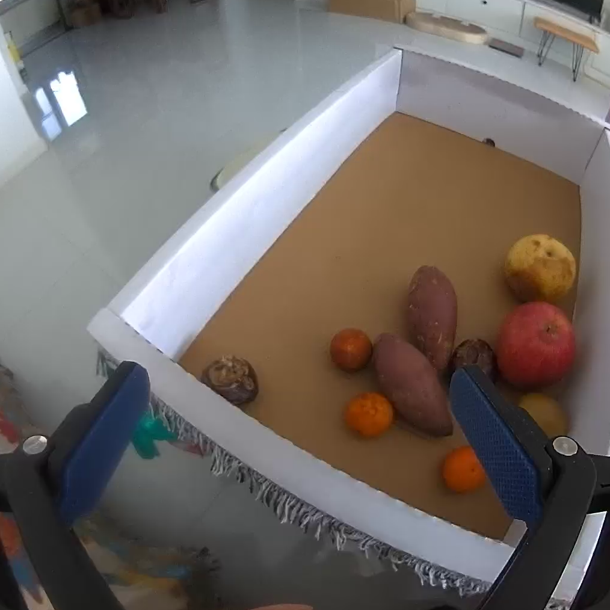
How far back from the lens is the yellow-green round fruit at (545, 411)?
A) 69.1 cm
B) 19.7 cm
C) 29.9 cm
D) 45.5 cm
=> B)
